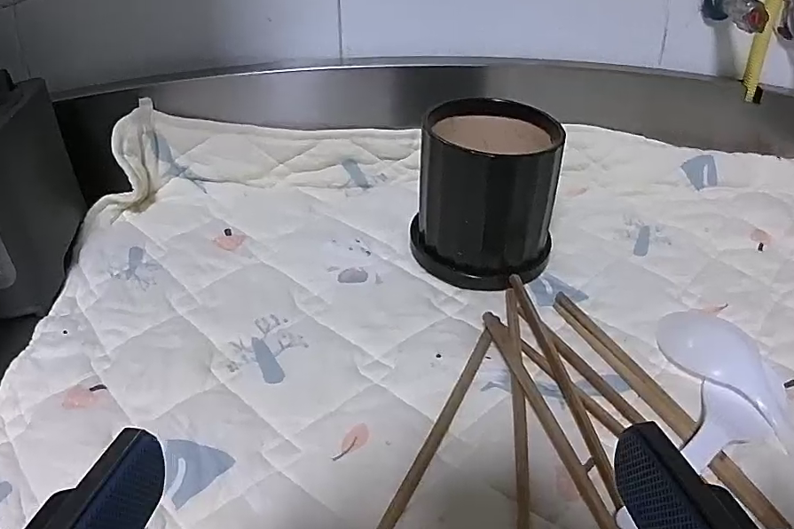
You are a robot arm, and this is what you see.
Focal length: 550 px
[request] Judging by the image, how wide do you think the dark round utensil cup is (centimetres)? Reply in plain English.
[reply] The real width of the dark round utensil cup is roughly 9.6 centimetres.
